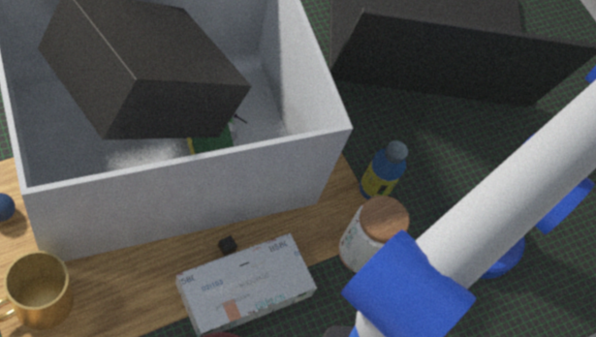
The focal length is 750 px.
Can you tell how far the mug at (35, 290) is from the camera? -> 0.983 m
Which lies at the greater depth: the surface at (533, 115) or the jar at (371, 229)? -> the surface at (533, 115)
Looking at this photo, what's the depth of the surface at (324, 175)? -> 1.042 m
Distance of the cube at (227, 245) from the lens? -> 1.047 m
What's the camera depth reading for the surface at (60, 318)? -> 0.955 m
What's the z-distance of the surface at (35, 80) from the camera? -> 1.124 m
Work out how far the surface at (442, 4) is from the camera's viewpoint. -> 1.356 m
